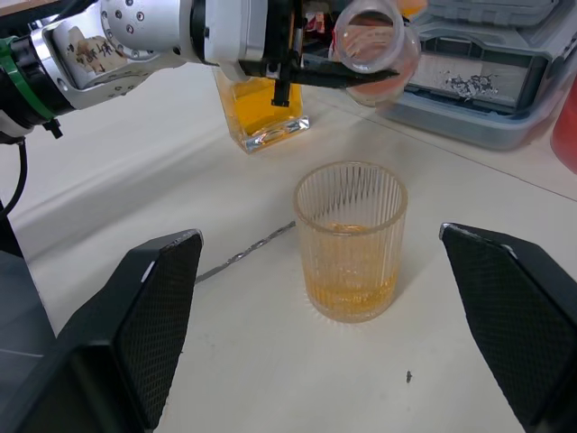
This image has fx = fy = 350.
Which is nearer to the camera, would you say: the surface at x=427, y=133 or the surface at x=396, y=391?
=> I'd say the surface at x=396, y=391.
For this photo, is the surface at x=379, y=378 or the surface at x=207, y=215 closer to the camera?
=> Closer: the surface at x=379, y=378
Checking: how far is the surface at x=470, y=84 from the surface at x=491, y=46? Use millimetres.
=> 39 mm
